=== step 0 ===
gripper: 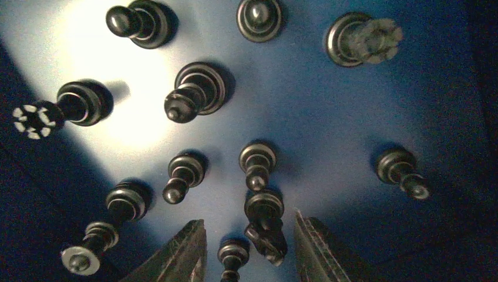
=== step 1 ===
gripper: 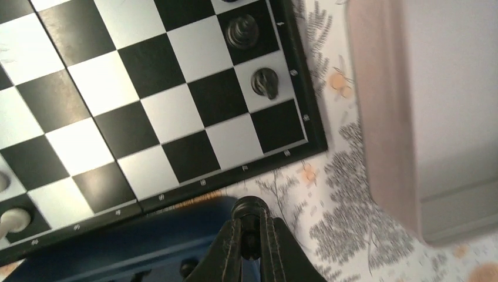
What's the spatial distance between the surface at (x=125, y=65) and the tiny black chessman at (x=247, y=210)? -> 11.9 cm
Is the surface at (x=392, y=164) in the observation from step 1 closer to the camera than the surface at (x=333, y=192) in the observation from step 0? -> no
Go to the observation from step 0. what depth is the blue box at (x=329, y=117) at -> 9.9 cm
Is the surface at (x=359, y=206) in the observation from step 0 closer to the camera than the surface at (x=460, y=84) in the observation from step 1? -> yes
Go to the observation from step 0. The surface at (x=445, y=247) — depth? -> 11.7 cm
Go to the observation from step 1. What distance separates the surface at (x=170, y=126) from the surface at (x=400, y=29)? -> 14.3 cm
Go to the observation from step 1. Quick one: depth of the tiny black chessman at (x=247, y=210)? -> 9.6 cm
